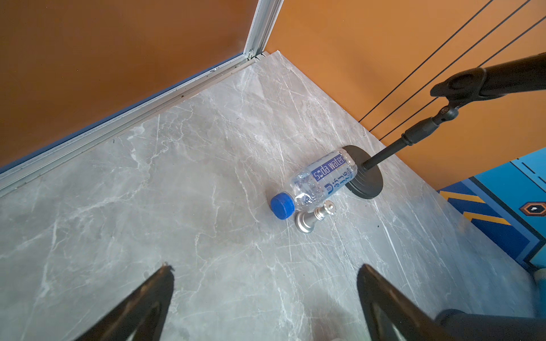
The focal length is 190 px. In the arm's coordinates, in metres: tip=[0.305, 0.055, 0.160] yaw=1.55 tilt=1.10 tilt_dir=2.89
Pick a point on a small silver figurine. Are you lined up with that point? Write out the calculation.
Small silver figurine: at (313, 218)
Going straight down, the gripper lands at: (207, 291)
Offset right in the image: about 0.124 m
Offset up in the image: about 0.082 m
Image right, in the arm's axes = (cos(yaw), sin(yaw)) = (cos(1.55), sin(1.55)) = (0.021, 1.000)
Image up, in the arm's axes = (-sin(yaw), cos(yaw)) = (-1.000, 0.021)
Move = offset right * image right + offset up * image up = 0.124 * (0.021, 1.000) + 0.082 * (-1.000, 0.021) = (-0.079, 0.126) m
Target = tip + move = (0.305, 0.055) + (-0.079, 0.126) = (0.226, 0.181) m
Distance to move = sqrt((-0.079)^2 + 0.126^2) = 0.149 m
Lined up (within 0.02 m)? 0.149 >= 0.02, so no
